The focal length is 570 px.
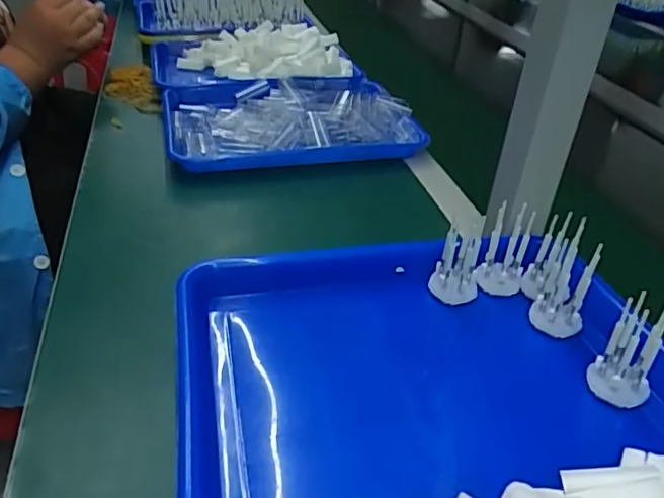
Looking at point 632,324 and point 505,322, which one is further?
point 505,322

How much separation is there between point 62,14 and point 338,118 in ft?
1.589

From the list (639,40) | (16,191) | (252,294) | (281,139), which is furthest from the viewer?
(639,40)

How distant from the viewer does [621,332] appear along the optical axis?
372 mm

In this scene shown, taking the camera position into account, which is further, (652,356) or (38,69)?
(38,69)

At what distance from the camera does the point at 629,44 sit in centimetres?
188.4

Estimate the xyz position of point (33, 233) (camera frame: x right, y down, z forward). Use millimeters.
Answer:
(-451, -24, 867)

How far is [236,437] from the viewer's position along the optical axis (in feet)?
1.152

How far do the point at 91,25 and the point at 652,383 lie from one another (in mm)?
926

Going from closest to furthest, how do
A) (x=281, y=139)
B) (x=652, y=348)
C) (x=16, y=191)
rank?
1. (x=652, y=348)
2. (x=281, y=139)
3. (x=16, y=191)

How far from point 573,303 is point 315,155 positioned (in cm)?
40.0

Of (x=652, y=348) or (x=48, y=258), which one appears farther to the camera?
(x=48, y=258)

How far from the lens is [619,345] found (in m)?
0.378

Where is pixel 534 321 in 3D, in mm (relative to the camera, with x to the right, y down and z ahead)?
(159, 57, 445)

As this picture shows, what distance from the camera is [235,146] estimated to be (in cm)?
72.7

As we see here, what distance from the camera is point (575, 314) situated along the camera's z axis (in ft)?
1.413

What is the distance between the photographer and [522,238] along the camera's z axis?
0.461 m

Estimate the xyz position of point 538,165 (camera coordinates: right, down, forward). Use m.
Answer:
(0.185, -0.075, 0.506)

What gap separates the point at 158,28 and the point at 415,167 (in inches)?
28.05

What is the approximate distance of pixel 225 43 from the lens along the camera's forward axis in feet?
3.577

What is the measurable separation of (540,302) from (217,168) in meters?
0.418

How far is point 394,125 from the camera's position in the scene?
0.792m

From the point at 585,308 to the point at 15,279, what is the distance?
782 millimetres
